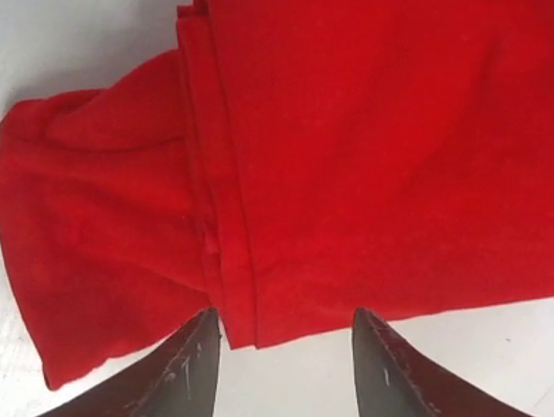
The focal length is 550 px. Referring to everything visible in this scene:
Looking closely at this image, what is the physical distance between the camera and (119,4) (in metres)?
0.211

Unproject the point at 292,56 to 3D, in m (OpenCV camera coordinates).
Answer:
(0.006, -0.053, 0.198)

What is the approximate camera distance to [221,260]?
0.245m

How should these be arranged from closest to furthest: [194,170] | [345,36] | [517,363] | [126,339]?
[345,36], [194,170], [126,339], [517,363]

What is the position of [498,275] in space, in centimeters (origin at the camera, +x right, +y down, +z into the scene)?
(10.5, 3.2, 25.9)

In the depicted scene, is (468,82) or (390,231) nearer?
(468,82)

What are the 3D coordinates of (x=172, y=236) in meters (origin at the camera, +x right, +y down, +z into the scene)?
(-0.046, 0.012, 0.243)

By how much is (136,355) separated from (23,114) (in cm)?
13.2

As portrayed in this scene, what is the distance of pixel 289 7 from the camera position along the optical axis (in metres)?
0.190

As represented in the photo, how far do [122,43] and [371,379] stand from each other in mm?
164

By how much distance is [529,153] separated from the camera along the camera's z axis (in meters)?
0.218

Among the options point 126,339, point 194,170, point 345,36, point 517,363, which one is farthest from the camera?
point 517,363

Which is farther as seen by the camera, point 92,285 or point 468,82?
point 92,285

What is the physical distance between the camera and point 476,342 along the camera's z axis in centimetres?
37.0

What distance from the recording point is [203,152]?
0.719 feet

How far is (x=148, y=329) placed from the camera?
10.06 inches

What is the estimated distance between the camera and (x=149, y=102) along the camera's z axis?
0.214 meters

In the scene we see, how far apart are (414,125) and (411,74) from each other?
0.84 inches

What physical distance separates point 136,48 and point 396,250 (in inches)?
5.57

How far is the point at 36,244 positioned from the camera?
222 mm

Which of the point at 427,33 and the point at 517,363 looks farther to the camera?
the point at 517,363

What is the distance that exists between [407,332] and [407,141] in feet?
0.525

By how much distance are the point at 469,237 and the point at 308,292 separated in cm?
8.0
